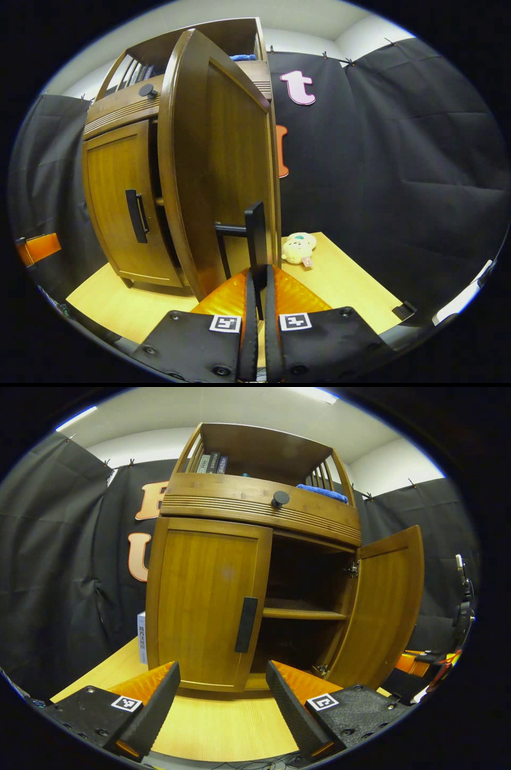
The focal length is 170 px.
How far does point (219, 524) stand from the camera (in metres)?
0.347

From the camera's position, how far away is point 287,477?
70.9 centimetres

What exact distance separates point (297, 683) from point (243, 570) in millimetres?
293

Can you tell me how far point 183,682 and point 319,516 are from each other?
2.045ft

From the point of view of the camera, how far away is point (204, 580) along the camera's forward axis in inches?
13.76

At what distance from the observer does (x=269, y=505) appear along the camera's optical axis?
1.211 feet

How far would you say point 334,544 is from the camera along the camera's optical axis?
414 mm

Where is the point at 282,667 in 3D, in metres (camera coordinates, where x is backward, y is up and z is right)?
(-0.130, -0.088, 0.027)

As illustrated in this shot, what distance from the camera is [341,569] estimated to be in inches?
19.36

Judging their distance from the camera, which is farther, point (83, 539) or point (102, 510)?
point (102, 510)

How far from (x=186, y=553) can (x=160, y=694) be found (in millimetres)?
315

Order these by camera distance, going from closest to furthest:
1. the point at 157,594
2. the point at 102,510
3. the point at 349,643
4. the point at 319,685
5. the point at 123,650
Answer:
the point at 319,685 → the point at 157,594 → the point at 349,643 → the point at 123,650 → the point at 102,510

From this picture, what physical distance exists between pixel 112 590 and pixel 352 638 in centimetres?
115.7

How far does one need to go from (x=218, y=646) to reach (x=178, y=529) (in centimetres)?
31.9

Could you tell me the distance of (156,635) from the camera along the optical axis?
12.95 inches

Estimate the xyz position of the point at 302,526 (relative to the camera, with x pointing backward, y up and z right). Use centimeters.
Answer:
(-38.2, 14.1, 11.6)

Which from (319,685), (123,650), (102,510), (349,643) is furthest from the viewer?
(102,510)

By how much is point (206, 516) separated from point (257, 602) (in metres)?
0.239

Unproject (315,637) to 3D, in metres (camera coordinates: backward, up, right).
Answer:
(-0.598, -0.254, 0.241)

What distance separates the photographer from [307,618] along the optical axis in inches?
16.36

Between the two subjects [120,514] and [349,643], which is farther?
[120,514]

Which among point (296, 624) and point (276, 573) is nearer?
point (276, 573)

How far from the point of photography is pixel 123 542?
0.734m
